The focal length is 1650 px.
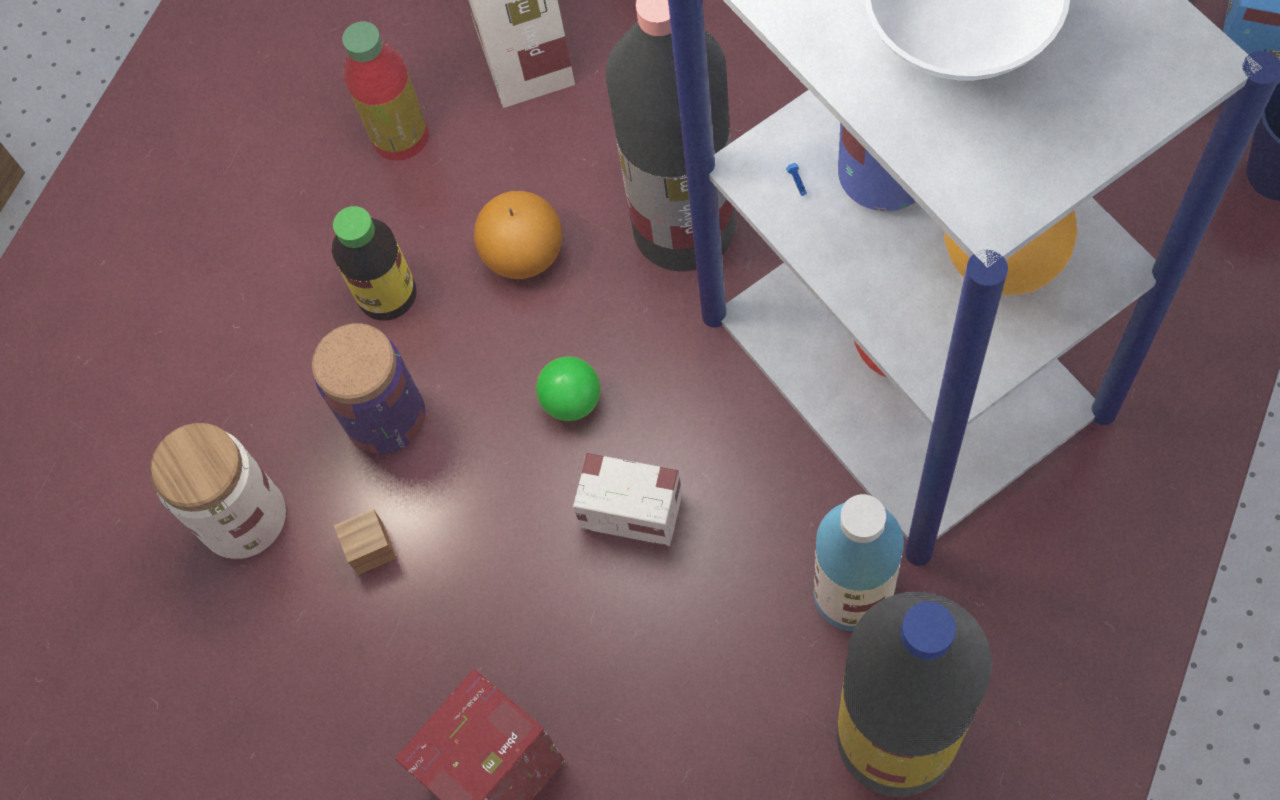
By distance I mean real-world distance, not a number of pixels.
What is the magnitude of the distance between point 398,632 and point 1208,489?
0.64 meters

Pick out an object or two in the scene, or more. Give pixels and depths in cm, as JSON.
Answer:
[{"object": "jar", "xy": [217, 490], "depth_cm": 121.4}, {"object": "bottle", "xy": [383, 94], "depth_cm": 136.7}]

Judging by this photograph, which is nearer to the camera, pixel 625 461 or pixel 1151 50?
pixel 1151 50

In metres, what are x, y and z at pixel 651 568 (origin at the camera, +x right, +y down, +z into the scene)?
(0.009, 0.132, 1.295)

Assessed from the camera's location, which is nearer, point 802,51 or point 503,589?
point 802,51

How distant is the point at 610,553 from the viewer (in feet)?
4.27

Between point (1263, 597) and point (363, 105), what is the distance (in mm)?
1317

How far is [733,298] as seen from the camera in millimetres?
1372

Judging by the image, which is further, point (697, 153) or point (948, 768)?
point (948, 768)

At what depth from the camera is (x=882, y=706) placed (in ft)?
3.27

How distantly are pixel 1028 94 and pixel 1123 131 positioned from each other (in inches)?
2.10

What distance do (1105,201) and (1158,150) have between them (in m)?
0.07

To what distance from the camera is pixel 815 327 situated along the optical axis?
1.36 metres

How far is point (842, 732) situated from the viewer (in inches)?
45.56

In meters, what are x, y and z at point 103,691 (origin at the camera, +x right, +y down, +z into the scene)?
(-0.419, 0.228, 1.292)

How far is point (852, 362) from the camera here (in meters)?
1.34

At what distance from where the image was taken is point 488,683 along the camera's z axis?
1150mm

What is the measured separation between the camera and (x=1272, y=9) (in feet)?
4.45
